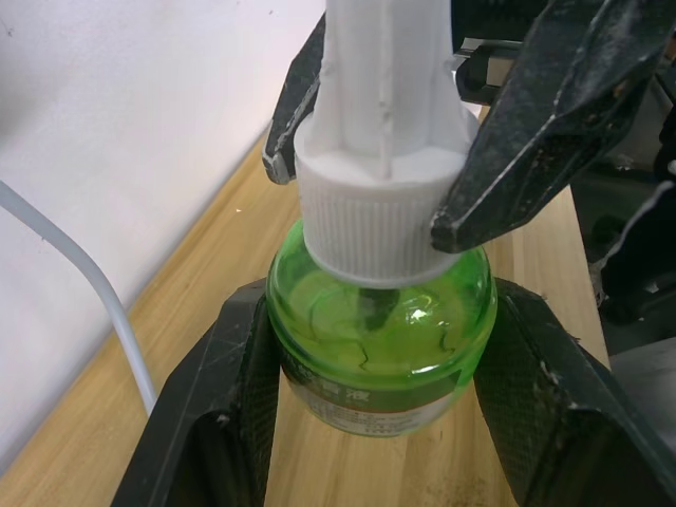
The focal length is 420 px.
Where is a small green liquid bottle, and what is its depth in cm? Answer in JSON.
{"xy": [380, 337], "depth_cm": 6.5}
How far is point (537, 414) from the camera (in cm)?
6.2
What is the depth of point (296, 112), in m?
0.073
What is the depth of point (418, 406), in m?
0.071
